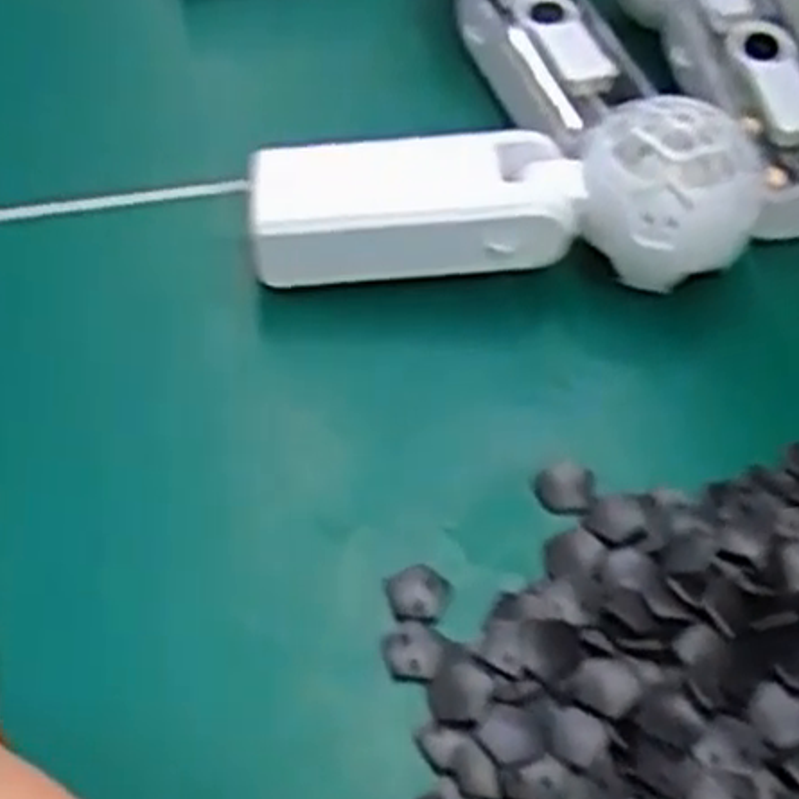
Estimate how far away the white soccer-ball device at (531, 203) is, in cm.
40.7
